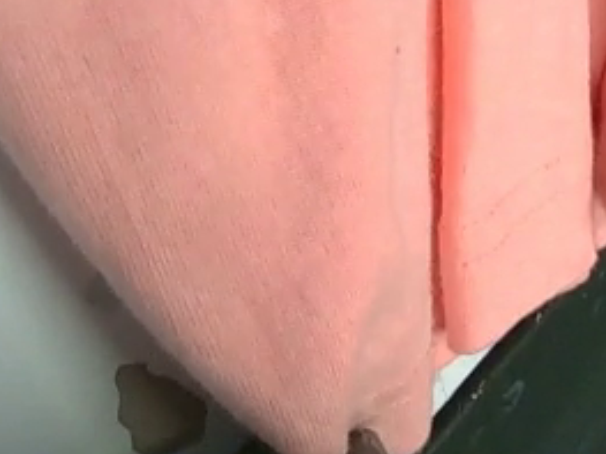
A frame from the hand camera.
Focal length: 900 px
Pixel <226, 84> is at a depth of 4.3 inches.
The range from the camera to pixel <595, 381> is 9.0 inches.
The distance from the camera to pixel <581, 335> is 8.5 inches.
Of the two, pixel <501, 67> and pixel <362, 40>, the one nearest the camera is pixel <362, 40>.
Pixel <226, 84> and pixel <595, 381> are 6.2 inches apart.
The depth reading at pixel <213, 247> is 4.4 inches.
